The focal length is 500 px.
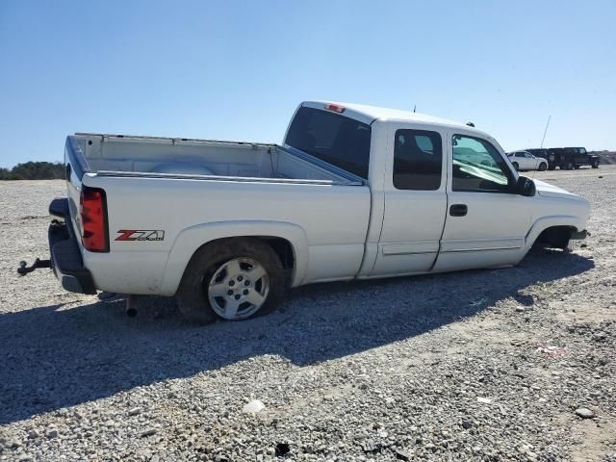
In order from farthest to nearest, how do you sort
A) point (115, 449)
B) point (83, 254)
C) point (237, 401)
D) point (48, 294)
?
point (48, 294)
point (83, 254)
point (237, 401)
point (115, 449)

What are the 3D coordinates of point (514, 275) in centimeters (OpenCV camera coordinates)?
(245, 53, 588)

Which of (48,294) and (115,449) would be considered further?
(48,294)

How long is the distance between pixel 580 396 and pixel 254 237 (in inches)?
105

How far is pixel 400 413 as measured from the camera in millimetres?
2973

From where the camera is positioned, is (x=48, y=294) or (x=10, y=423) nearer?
(x=10, y=423)

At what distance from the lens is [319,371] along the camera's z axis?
350 centimetres

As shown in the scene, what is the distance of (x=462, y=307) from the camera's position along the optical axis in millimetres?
4840

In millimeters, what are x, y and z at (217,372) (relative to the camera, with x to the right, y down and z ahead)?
(-626, 977, 3416)

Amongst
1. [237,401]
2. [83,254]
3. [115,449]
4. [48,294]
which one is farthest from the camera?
[48,294]

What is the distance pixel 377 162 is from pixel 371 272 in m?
1.10

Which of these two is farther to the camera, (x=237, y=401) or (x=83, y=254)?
(x=83, y=254)

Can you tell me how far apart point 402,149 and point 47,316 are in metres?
3.65

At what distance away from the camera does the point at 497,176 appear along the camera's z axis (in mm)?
5637

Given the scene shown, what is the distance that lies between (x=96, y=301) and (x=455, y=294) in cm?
360

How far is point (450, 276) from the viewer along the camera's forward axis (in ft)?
19.0

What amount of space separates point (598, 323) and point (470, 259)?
4.95 ft

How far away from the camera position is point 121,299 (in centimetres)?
478

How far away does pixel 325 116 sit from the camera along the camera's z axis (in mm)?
5730

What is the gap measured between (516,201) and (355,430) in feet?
12.9

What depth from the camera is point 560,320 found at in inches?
178

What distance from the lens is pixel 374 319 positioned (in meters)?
4.49

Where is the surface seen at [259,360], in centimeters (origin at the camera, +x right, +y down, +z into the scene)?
(-35, 94, 362)
